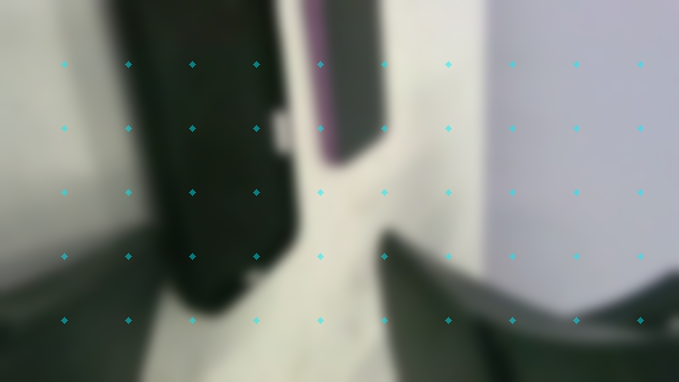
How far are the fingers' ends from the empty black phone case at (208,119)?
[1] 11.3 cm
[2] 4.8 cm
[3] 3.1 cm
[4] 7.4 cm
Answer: [2] 4.8 cm
